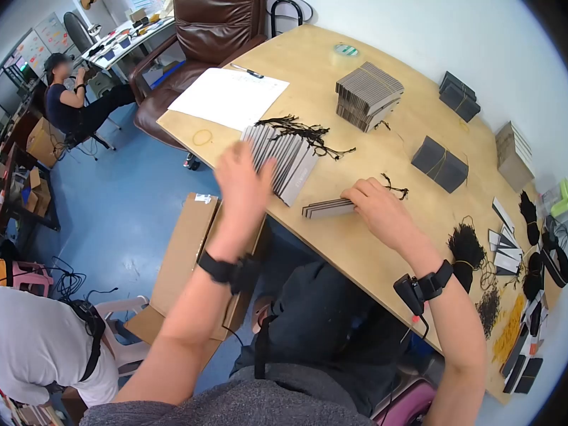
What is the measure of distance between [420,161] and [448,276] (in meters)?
0.300

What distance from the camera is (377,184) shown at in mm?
345

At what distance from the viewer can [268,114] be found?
482 millimetres

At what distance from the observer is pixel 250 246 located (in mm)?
792

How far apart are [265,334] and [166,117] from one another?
2.127ft

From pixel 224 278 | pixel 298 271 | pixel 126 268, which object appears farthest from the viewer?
pixel 126 268

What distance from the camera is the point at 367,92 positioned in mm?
375

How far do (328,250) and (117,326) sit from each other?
1.440 m

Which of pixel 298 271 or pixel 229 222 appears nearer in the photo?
pixel 229 222

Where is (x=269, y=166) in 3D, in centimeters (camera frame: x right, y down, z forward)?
(-2.2, -7.3, 33.6)

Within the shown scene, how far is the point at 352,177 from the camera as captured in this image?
0.429 metres

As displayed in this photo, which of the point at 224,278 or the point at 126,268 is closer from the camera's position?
the point at 224,278

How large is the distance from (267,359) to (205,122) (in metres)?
0.585

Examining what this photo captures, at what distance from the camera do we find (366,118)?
421 mm

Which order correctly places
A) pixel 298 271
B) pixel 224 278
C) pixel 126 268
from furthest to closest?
pixel 126 268 > pixel 298 271 > pixel 224 278

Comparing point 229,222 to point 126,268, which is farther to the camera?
point 126,268

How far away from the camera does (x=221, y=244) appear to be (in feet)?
0.986

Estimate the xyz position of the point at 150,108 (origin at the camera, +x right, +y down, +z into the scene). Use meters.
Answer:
(-0.705, -0.575, 0.914)

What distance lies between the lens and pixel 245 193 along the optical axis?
1.009ft

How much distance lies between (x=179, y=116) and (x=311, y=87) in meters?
0.372

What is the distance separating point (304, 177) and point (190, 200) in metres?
0.627

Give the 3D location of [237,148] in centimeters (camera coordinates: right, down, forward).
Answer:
(-7.3, -10.4, 33.8)

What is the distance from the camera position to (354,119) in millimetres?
454
